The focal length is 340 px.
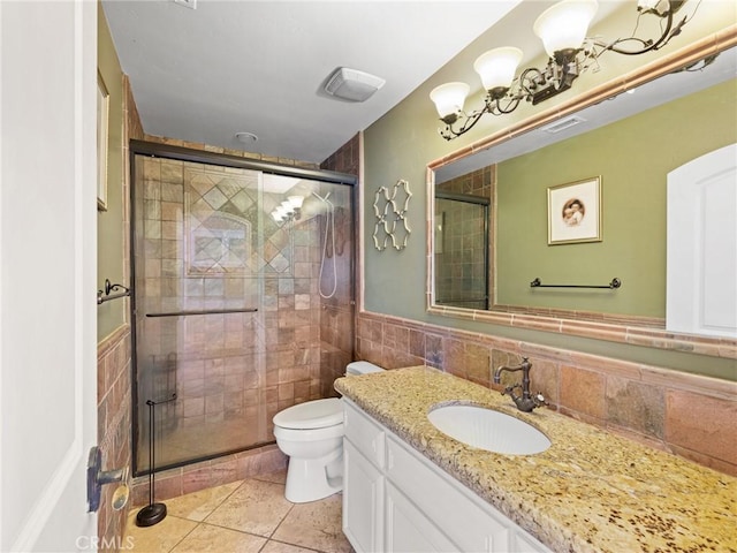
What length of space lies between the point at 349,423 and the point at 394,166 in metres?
1.52

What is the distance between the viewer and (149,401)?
2.18 m

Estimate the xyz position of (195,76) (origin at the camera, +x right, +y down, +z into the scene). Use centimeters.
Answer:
(-94, -108, 184)

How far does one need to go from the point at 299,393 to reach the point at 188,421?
840 millimetres

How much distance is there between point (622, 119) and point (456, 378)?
1.18 metres

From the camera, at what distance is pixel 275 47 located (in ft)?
5.27

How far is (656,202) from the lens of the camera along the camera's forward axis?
999 millimetres

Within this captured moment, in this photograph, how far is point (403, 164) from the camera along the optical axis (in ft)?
6.79

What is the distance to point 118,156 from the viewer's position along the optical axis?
5.69 ft

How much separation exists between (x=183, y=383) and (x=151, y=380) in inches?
11.1

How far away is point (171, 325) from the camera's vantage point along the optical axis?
7.89 ft

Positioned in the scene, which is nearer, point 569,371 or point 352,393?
point 569,371

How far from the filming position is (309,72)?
179 cm

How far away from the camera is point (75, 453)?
1.88 feet

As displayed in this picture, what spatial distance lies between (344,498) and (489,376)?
2.87ft

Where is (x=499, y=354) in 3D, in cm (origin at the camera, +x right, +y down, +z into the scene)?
(56, 33, 145)

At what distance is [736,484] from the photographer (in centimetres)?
80

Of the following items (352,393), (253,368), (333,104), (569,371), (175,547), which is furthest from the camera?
(253,368)

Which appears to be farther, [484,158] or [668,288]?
[484,158]

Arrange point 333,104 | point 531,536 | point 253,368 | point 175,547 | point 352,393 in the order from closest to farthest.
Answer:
point 531,536 < point 352,393 < point 175,547 < point 333,104 < point 253,368

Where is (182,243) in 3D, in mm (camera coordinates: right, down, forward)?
(-1392, -246, 2547)

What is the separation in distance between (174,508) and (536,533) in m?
2.13

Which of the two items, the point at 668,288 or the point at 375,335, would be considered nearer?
the point at 668,288
